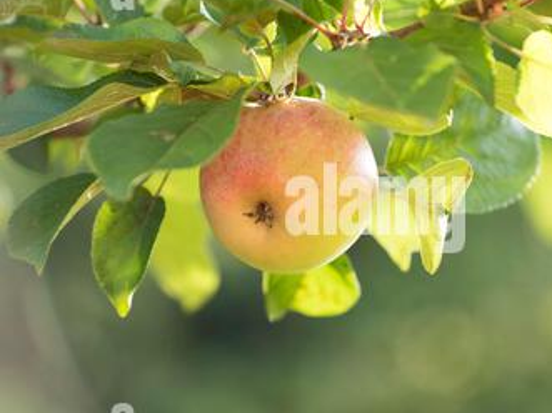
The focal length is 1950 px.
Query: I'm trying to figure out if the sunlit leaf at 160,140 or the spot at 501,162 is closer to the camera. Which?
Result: The sunlit leaf at 160,140
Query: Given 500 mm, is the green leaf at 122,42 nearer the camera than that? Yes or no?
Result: No
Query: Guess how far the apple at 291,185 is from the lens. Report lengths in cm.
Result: 79.6 cm
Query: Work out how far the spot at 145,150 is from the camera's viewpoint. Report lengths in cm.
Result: 72.7 cm
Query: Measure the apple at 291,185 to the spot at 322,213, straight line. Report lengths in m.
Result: 0.018 m
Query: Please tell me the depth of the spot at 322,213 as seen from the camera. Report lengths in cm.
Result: 79.1 cm
